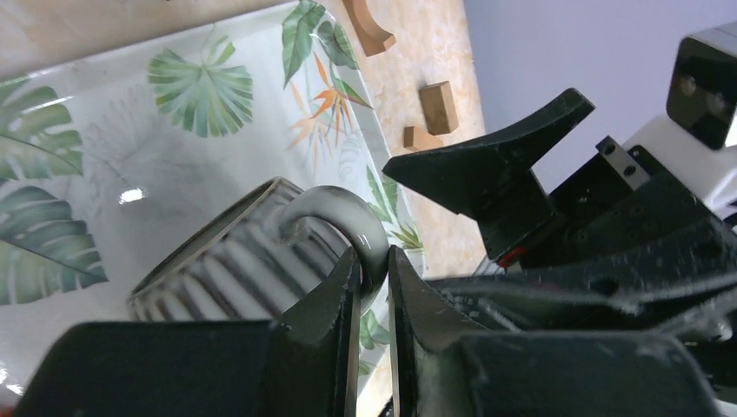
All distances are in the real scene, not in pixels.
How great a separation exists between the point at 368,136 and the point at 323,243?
22.4cm

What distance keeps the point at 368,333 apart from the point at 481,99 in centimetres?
49.9

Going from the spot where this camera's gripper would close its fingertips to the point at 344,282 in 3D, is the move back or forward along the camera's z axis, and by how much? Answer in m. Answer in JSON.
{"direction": "back", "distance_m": 0.044}

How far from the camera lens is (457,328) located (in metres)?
0.072

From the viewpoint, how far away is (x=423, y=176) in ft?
0.760

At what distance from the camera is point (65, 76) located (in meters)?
0.170

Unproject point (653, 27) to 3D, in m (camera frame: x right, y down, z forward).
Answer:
(0.391, -0.254, 0.521)

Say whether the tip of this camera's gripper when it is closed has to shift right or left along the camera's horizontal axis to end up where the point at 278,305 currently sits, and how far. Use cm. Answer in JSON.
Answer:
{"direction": "left", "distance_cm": 4.0}

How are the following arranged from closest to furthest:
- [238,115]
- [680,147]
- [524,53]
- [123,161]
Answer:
[680,147], [123,161], [238,115], [524,53]

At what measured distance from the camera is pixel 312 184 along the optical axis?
12.18 inches

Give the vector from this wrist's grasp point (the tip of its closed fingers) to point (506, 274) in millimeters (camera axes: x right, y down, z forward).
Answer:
(53, 7, 3)

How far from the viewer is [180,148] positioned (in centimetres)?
22.1

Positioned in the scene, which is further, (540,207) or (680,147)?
(540,207)

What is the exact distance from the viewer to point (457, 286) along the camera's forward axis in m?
0.150

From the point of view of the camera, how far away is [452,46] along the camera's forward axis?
550 mm

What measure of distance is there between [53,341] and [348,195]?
6.21 inches

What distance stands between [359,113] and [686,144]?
0.822 ft

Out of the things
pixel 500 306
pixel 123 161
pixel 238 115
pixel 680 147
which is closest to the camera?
pixel 500 306

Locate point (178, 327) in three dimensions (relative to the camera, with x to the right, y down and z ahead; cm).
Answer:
(-1.8, 1.1, 3.4)

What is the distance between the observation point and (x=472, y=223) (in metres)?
0.596

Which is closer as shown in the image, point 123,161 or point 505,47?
point 123,161

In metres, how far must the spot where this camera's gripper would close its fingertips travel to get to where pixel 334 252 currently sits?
0.021

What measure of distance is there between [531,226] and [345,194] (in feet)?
0.424

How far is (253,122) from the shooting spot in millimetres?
264

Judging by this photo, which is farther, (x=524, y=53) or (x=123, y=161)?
(x=524, y=53)

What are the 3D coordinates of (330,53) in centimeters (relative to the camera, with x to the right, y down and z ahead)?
(-3.9, -13.8, 33.2)

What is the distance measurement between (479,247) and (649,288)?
0.495 m
